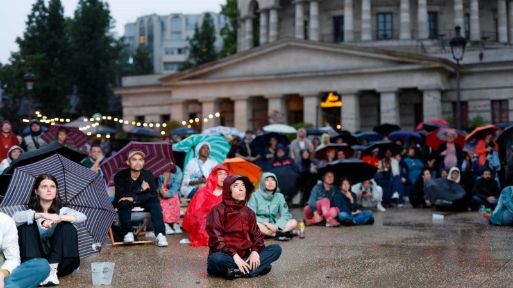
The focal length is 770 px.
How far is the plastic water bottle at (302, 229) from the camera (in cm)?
1398.4
